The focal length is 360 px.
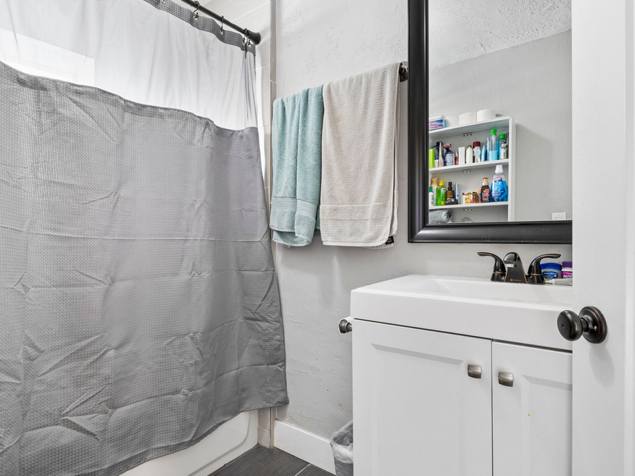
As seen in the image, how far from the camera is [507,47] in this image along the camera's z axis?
112 centimetres

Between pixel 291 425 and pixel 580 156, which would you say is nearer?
pixel 580 156

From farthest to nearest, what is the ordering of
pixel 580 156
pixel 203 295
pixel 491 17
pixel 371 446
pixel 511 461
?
pixel 203 295 > pixel 491 17 > pixel 371 446 > pixel 511 461 > pixel 580 156

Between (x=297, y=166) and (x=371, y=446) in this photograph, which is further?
(x=297, y=166)

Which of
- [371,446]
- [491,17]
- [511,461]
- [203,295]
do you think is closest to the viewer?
[511,461]

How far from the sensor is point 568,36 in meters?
1.02

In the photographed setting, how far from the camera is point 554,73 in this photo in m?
1.05

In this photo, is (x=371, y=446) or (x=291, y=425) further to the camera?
(x=291, y=425)

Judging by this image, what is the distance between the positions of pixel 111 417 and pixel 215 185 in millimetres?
889

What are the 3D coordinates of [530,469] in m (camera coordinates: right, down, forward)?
(0.42, 0.46, 0.70)

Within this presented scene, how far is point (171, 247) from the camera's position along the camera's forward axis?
1.35 metres

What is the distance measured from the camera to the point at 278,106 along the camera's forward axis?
1585 millimetres

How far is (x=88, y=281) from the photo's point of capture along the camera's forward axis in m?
1.14

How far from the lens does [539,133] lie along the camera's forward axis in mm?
1071

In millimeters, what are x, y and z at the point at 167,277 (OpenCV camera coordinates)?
(-542, 144, 1335)

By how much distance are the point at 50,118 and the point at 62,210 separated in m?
0.27

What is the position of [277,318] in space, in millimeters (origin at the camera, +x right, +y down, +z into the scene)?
(-180, 367, 1667)

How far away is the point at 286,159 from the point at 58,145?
2.52 feet

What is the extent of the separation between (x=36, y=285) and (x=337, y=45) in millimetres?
1348

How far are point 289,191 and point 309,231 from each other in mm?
197

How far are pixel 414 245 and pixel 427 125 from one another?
0.43 metres

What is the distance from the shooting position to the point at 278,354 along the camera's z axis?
1661 mm

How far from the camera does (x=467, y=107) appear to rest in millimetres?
1187
